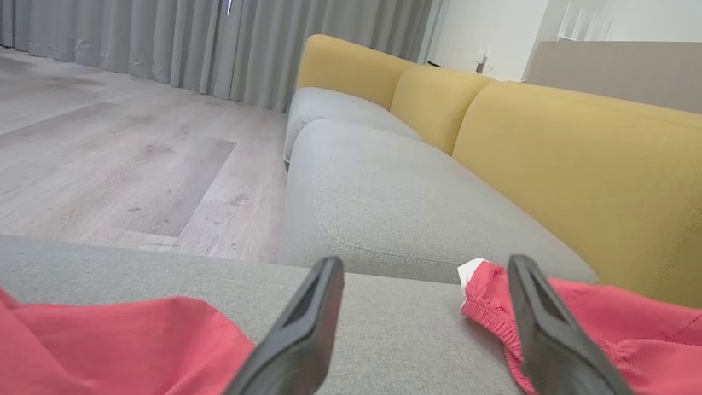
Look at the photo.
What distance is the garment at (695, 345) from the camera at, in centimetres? Around 24.9 centimetres.
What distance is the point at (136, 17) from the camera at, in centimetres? Around 329.7 centimetres.
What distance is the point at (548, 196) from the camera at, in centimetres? Around 99.9 centimetres.
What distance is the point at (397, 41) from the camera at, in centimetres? Around 353.5 centimetres.
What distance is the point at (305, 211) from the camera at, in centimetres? Around 76.0 centimetres.
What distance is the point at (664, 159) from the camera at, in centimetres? Around 69.3 centimetres.
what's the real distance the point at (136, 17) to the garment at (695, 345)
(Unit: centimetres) Best guess: 376.4 centimetres.
